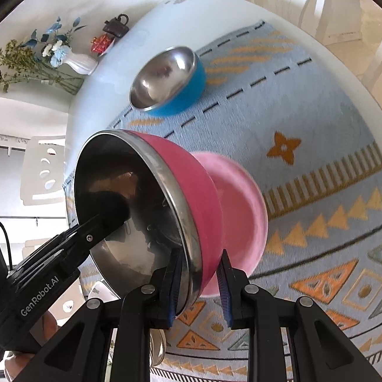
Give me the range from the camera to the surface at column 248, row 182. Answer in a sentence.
I'd say 139 mm.
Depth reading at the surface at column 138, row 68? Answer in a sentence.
Its depth is about 362 mm.
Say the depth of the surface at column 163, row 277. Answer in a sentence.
That's 84 mm.
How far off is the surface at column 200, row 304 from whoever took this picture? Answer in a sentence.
The depth is 211 mm.
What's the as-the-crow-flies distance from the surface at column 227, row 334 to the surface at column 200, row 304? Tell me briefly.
About 58 mm apart.
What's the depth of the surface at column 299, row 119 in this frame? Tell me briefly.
172 mm from the camera.
